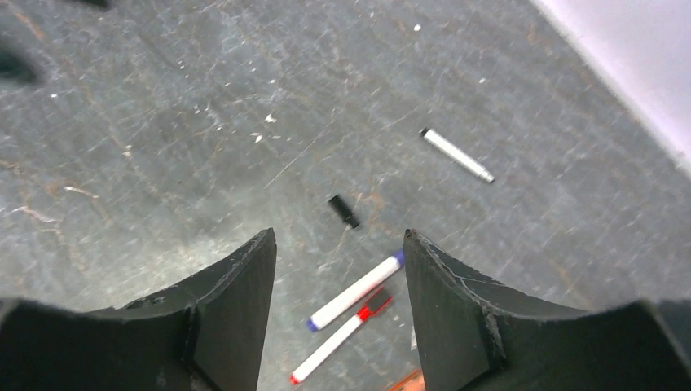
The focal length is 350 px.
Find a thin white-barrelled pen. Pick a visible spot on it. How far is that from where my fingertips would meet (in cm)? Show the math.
Where the fingertips would meet: pixel (340, 236), depth ~ 15.0 cm
Thin white-barrelled pen: pixel (433, 138), depth ~ 35.1 cm
Ahead = object depth - fingertip depth = 35.1 - 15.0 = 20.1 cm
Right of the fingertips ~ 9.1 cm
Down from the fingertips ~ -7.5 cm
Straight-line distance = sqrt(ahead**2 + right**2 + down**2) = sqrt(20.1**2 + 9.1**2 + (-7.5)**2) = 23.3 cm
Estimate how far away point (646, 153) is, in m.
0.36
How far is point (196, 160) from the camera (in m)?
0.34
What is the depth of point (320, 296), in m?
0.30
